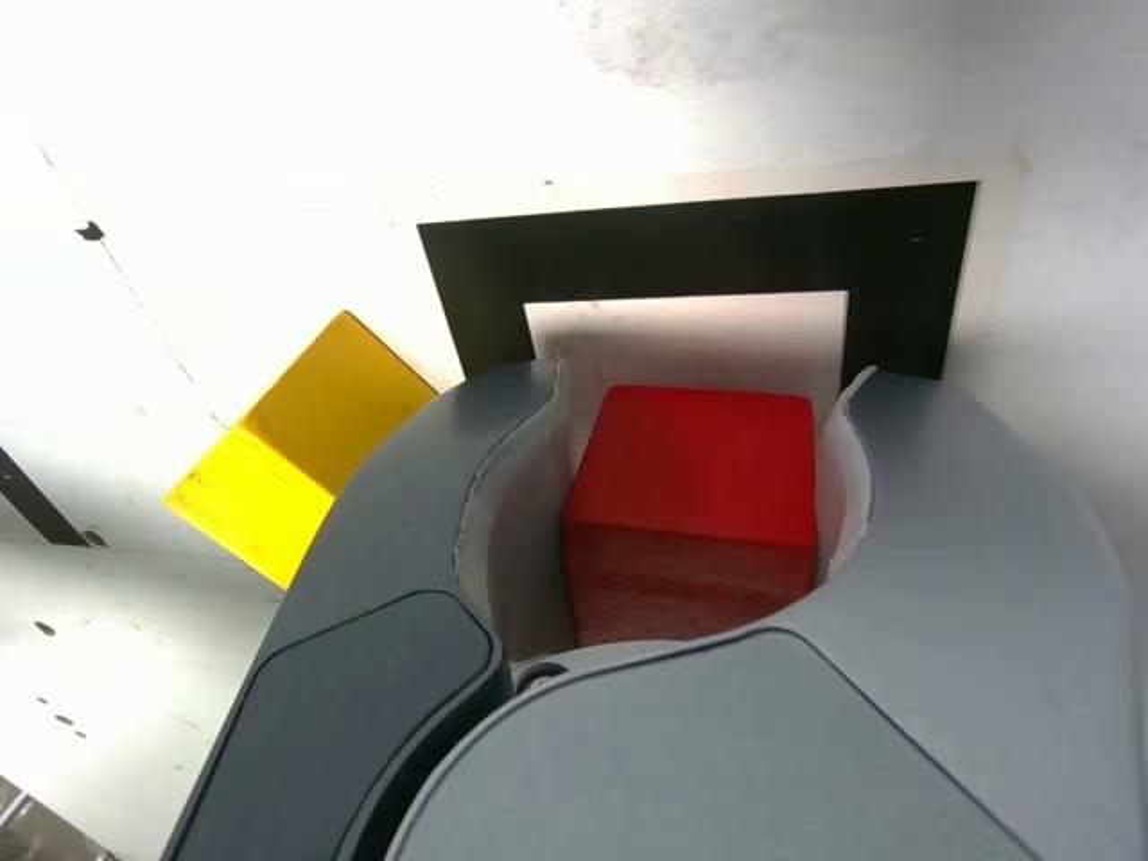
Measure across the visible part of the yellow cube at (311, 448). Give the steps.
True span ≈ 5.5 cm
Edges: (222, 545), (396, 356)
Span in pixels = √((396 - 222)² + (545 - 356)²) = 257 px
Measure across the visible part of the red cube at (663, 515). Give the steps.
True span ≈ 3.9 cm
Edges: (564, 515), (813, 515)
Span in pixels = 813 - 564 = 249 px
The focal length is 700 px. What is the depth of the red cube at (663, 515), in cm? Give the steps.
Depth = focal length · true span / span in pixels = 700 · 3.9 / 249 = 11.0 cm
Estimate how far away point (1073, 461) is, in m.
0.137
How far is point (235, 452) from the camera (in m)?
0.130
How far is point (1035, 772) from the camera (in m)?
0.052
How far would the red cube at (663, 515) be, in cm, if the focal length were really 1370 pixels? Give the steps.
Depth = focal length · true span / span in pixels = 1370 · 3.9 / 249 = 21.5 cm
